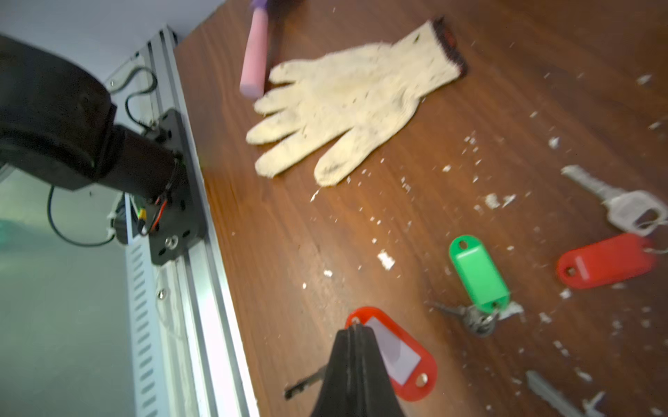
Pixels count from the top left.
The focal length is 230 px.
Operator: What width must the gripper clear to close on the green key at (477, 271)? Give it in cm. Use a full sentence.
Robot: The physical width of the green key at (477, 271) comes out to 2.4 cm.
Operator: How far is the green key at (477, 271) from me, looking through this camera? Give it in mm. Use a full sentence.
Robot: From the lens, the green key at (477, 271) is about 159 mm away.
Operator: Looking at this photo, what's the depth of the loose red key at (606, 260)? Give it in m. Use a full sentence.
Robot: The estimated depth of the loose red key at (606, 260) from the camera is 0.136 m.
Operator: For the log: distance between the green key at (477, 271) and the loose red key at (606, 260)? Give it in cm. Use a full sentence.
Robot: Taking depth into account, the green key at (477, 271) and the loose red key at (606, 260) are 6.7 cm apart.
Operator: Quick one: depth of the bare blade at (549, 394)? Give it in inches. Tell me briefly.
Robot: The bare blade at (549, 394) sits 5.2 in from the camera.
